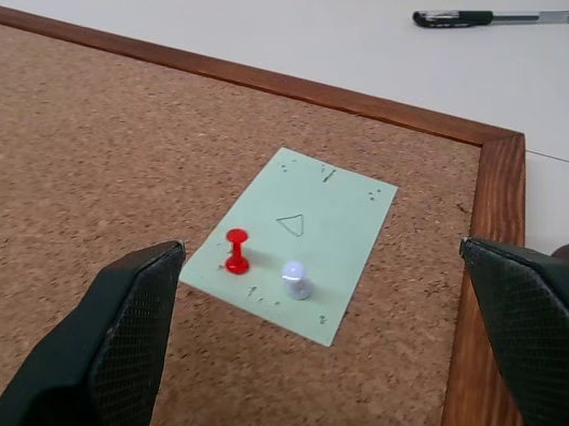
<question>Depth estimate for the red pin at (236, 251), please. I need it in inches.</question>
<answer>5.0 in</answer>
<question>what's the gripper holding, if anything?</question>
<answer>nothing</answer>
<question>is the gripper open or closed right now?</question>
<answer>open</answer>
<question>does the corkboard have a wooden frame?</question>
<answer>yes, a brown wood one</answer>
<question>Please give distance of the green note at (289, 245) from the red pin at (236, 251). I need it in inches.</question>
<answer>0.8 in</answer>
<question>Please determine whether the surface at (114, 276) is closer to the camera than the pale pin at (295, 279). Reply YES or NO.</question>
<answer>YES</answer>
